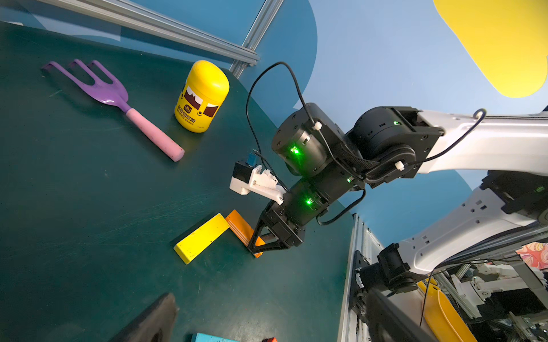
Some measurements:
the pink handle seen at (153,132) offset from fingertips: Left: 7.3 inches, up: 0.7 inches and forward: 9.5 inches
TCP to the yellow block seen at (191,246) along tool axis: 5.1 inches
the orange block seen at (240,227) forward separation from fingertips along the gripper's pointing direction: 7.7 inches
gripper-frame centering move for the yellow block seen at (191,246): Left: 4.2 inches and down: 3.9 inches
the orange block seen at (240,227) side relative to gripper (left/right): Left
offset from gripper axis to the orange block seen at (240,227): Left: 2.0 inches and down: 4.8 inches
